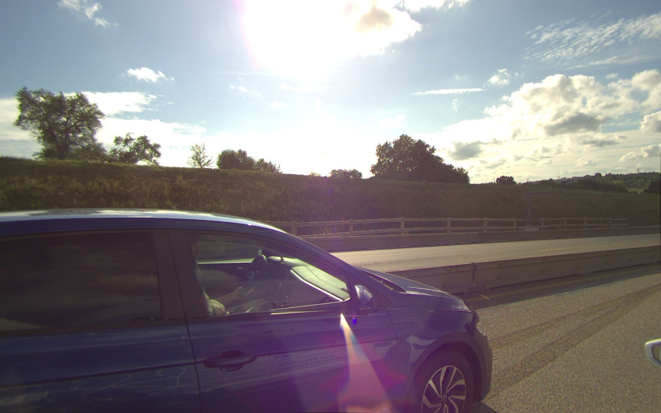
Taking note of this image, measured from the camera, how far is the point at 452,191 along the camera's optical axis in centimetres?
7481

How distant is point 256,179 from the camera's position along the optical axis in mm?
51310

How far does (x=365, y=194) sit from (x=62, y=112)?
48.7 m

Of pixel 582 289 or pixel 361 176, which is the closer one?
pixel 582 289

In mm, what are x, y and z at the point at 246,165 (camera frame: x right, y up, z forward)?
(-15851, 7597, 62087)

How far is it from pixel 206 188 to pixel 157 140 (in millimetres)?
18028

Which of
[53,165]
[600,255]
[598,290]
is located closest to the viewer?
[598,290]

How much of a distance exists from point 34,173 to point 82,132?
2458cm

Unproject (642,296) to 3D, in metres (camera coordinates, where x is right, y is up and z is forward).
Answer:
(5.36, -1.45, 5.87)

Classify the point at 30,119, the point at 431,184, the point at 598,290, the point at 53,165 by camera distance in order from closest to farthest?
the point at 598,290, the point at 53,165, the point at 30,119, the point at 431,184

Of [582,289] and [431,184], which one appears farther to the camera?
[431,184]

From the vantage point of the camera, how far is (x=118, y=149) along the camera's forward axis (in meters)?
53.3

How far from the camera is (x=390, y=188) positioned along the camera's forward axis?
65.0 meters

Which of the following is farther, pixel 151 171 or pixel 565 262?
pixel 151 171

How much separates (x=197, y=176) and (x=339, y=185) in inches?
928

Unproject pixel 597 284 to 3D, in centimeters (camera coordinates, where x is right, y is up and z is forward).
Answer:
(542, -149, 694)

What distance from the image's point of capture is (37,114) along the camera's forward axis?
5242cm

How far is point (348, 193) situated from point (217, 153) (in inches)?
1078

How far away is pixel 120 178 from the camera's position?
4144 centimetres

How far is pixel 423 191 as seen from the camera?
69255 millimetres

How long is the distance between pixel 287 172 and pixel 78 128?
36.8 metres

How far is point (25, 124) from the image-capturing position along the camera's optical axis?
5406cm

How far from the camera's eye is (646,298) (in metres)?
5.76
